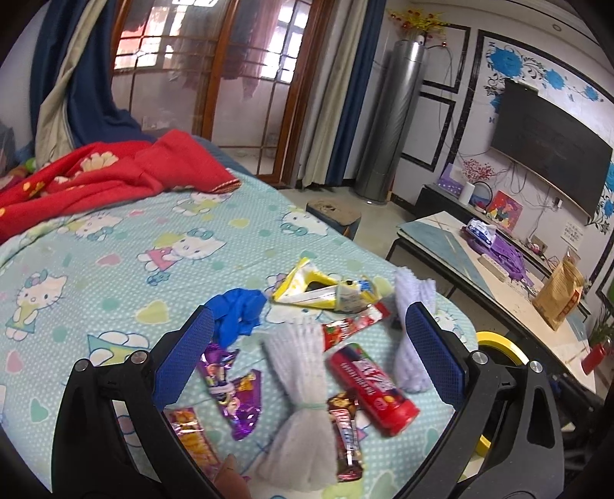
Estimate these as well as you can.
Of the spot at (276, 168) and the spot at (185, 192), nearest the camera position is the spot at (185, 192).
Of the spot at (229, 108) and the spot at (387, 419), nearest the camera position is the spot at (387, 419).
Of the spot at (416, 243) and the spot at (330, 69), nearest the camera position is the spot at (416, 243).
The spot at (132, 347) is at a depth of 15.7 centimeters.
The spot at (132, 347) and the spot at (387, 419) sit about 22.7 centimeters from each other.
